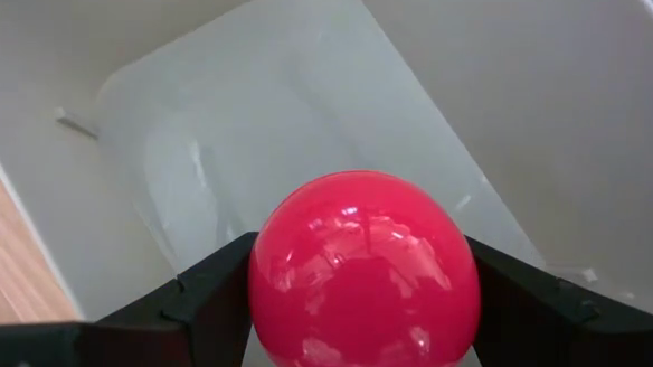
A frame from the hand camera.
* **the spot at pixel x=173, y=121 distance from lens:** 14.0 cm.
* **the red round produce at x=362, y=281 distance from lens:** 7.2 cm.
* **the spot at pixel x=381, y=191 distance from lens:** 8.0 cm.
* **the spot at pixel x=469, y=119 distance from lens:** 13.5 cm.
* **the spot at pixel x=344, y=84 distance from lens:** 14.7 cm.
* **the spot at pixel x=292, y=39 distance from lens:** 14.9 cm.
